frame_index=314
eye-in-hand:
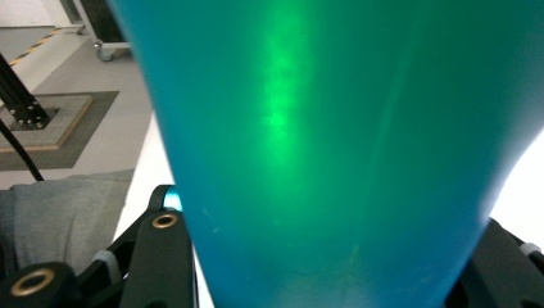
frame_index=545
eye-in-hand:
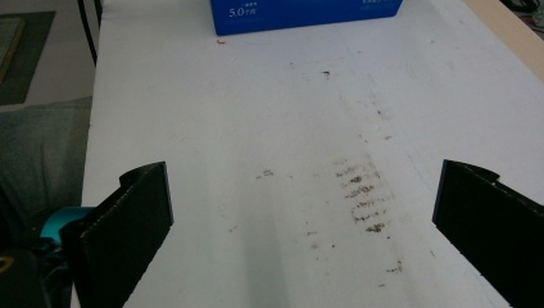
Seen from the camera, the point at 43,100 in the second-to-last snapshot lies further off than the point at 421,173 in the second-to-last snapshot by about 153.9 cm.
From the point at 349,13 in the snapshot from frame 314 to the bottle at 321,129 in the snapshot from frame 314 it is 1.6 cm.
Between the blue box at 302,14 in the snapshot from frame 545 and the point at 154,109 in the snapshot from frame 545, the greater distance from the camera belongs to the blue box at 302,14 in the snapshot from frame 545.
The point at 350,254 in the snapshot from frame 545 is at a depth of 22.2 cm.
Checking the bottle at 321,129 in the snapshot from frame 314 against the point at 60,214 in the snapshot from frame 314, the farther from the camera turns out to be the point at 60,214 in the snapshot from frame 314.
